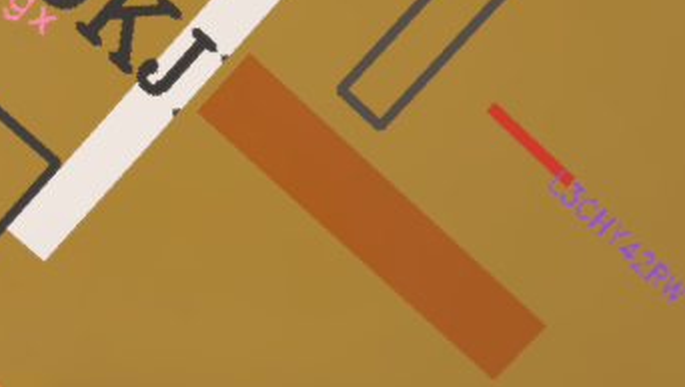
Q1. Depth of the spot at x=363, y=333 from the viewer (inches)? Don't use digits.
A1. eight inches

Q2. How far off is the spot at x=463, y=125 from whoever took this picture (inches)? Don't use digits.
A2. eight inches

Q3. The spot at x=71, y=359 from the spot at x=363, y=333, distance (inches)? Don't use digits.
A3. two inches

Q4. Checking: how far is the spot at x=467, y=63 from my camera right now (inches)? Don't use digits.
A4. eight inches

Q5. How far is the spot at x=159, y=279 from me, looking through this camera (inches)? Don't use digits.
A5. eight inches

